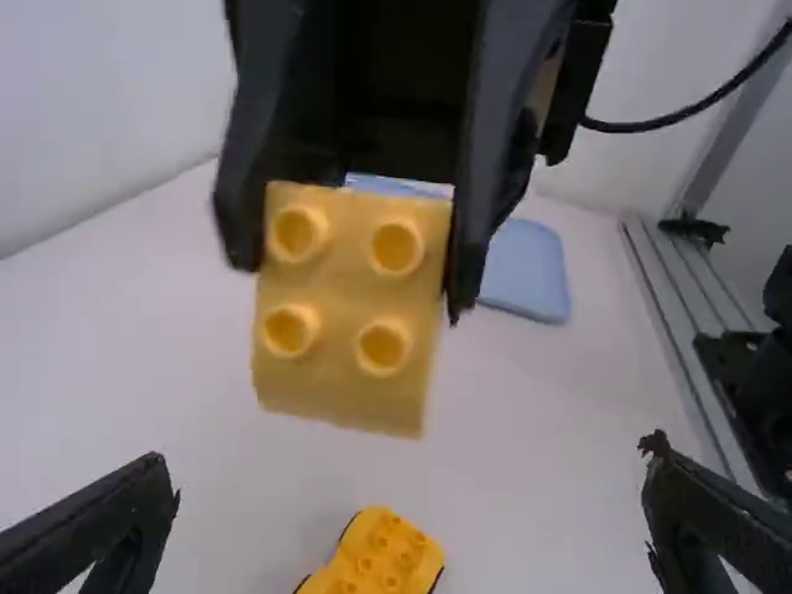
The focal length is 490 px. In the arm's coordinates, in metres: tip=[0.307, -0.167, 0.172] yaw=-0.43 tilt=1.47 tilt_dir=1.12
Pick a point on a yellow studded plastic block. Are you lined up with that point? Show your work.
Yellow studded plastic block: at (348, 324)
Going straight down, the gripper lands at: (409, 477)
Error right in the picture: about -0.015 m
Error up in the picture: about 0.001 m
Picture right, in the arm's axes = (cos(yaw), sin(yaw)) = (cos(-0.43), sin(-0.43)) = (0.909, -0.417)
Picture up, in the arm's axes = (-sin(yaw), cos(yaw)) = (0.417, 0.909)
Move = error right * picture right + error up * picture up = -0.015 * (0.909, -0.417) + 0.001 * (0.417, 0.909) = (-0.013, 0.007) m
New position = tip + move = (0.307, -0.167) + (-0.013, 0.007) = (0.294, -0.160) m
Distance to move = sqrt((-0.013)^2 + 0.007^2) = 0.015 m
Lined up (within 0.02 m)? 0.015 < 0.02, so yes
